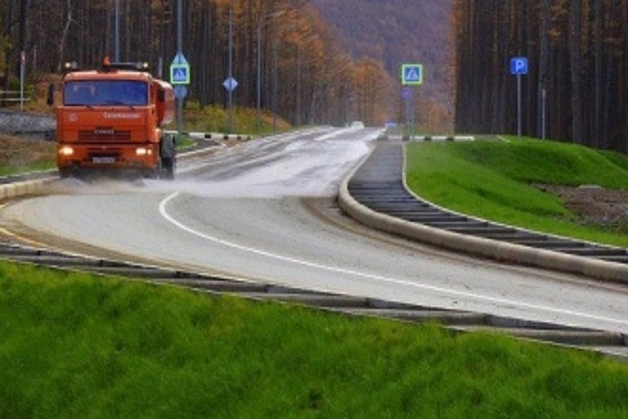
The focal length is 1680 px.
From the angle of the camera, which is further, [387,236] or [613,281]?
[387,236]

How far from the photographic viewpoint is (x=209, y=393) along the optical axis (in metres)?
10.3

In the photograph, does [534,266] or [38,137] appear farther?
[38,137]

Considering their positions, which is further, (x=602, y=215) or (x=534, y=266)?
(x=602, y=215)

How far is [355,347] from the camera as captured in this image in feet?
33.0

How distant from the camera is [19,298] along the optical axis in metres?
13.3

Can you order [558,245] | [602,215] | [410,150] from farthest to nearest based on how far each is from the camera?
[410,150] > [602,215] > [558,245]

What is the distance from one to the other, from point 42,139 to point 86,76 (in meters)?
23.5

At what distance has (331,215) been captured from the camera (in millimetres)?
29493

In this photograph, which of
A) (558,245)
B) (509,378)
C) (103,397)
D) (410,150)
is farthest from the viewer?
(410,150)

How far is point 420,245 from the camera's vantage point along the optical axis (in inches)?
933

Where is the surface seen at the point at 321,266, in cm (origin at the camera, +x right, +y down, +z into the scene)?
(8, 67, 1989)

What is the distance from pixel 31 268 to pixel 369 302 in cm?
341

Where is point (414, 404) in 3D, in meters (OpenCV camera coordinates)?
(0.53, 1.04, 9.09)

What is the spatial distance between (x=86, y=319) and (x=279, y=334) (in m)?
2.18

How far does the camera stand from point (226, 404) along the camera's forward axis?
1008cm

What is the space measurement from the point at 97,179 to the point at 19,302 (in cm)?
2718

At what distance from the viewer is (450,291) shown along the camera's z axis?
17.1 meters

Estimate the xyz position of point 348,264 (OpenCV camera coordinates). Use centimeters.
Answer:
(40, 65, 2026)

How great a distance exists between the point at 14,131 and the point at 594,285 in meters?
48.6

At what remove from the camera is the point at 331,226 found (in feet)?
87.8

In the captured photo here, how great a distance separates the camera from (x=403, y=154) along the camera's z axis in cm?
5141

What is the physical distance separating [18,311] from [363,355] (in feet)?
13.4
